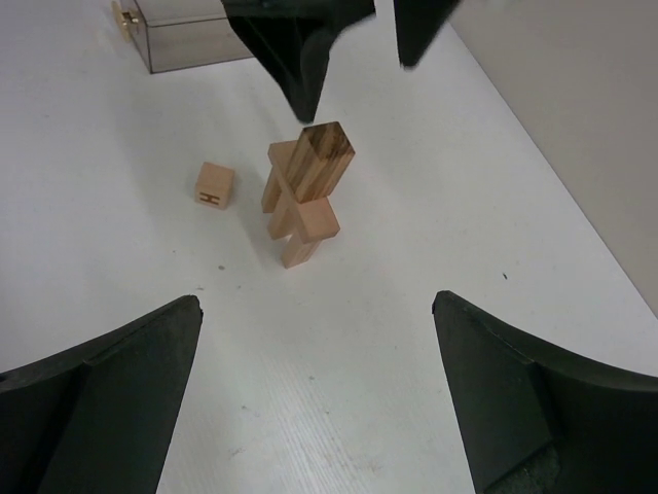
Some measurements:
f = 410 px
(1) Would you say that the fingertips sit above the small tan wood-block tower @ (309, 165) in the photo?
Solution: no
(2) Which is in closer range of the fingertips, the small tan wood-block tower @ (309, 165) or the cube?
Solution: the small tan wood-block tower
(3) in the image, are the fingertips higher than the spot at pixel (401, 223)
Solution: no
